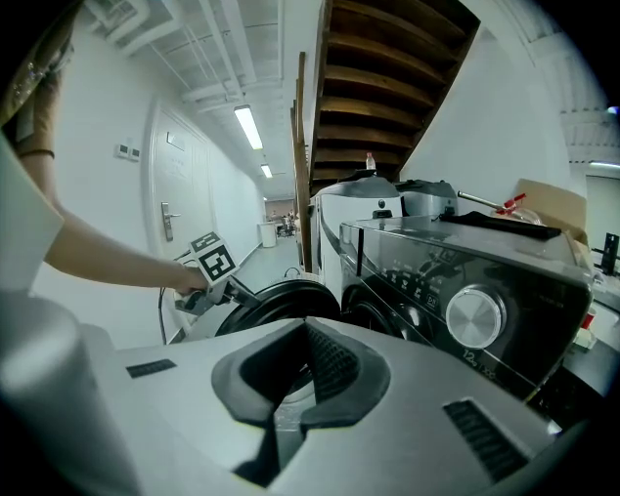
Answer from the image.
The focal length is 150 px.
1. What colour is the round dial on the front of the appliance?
Silver.
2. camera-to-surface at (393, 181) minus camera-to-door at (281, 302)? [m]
1.46
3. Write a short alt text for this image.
A wrist-level fisheye view of a gripper near a washing machine, with a wooden staircase and a hallway behind it.
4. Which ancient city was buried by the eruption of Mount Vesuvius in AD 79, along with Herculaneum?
The Roman city of Pompeii was buried in that eruption.
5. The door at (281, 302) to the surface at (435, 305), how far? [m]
0.32
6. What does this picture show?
It shows a gripper in front of an appliance with a round dial, while a person's arm reaches in from the left holding a device with a black and white square marker, in a white-walled indoor space.
